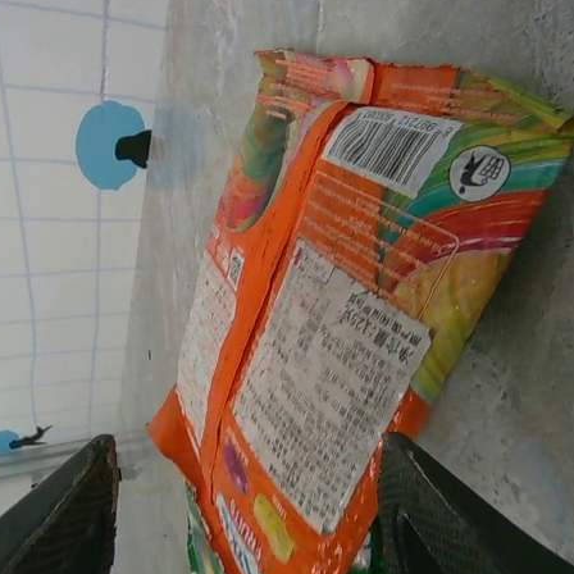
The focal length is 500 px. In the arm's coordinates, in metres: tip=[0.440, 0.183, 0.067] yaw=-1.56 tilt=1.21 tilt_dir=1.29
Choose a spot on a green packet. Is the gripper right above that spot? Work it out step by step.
Green packet: pixel (372, 560)
Where the gripper would land: (403, 429)
Gap right in the picture ~ -0.004 m
Gap up in the picture ~ -0.035 m
Picture right, in the arm's axes = (cos(yaw), sin(yaw)) = (cos(-1.56), sin(-1.56)) = (0.011, -1.000)
Picture up, in the arm's axes = (-sin(yaw), cos(yaw)) = (1.000, 0.011)
Move = gap right * picture right + gap up * picture up = -0.004 * (0.011, -1.000) + (-0.035) * (1.000, 0.011) = (-0.035, 0.004) m
Target = tip + move = (0.440, 0.183) + (-0.035, 0.004) = (0.405, 0.187) m
Distance to move = sqrt((-0.035)**2 + 0.004**2) = 0.035 m
Lined up (within 0.02 m)? 0.035 >= 0.02, so no
